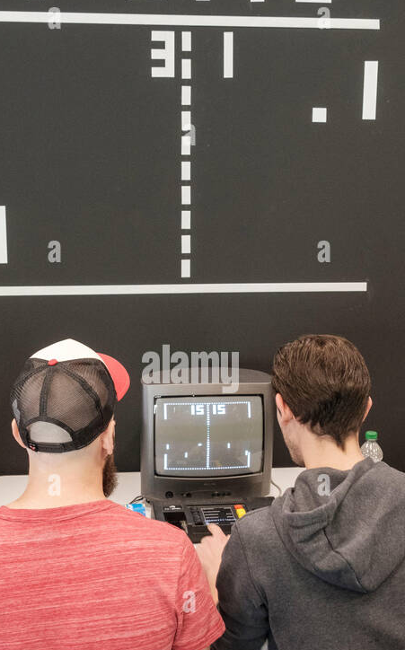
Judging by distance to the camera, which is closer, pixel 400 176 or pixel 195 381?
pixel 195 381

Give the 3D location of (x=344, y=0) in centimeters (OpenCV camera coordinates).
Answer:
(45, -103, 264)

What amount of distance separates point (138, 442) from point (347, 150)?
1.21 meters

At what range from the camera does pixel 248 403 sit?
2.28 m

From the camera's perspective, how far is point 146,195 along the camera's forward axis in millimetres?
2618

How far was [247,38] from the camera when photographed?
261 cm

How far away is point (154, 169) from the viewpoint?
2610mm

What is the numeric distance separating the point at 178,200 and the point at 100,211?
0.85 feet

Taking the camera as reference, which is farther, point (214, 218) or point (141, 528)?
point (214, 218)

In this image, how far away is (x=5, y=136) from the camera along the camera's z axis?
8.35ft

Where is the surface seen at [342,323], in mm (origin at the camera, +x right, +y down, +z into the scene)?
(484, -1, 2736)

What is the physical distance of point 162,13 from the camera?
257 cm

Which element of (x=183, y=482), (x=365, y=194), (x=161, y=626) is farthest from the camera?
(x=365, y=194)

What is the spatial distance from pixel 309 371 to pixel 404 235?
4.50 feet

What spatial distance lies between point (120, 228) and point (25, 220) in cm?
31

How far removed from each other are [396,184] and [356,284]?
354 millimetres

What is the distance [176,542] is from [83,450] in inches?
8.7

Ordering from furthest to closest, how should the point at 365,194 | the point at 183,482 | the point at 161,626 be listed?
1. the point at 365,194
2. the point at 183,482
3. the point at 161,626

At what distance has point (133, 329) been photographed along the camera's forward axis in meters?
2.66

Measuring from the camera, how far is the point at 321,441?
1.51 meters

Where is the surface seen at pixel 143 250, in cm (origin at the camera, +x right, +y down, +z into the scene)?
(-20, -24, 264)

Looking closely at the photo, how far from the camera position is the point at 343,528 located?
1.29 m
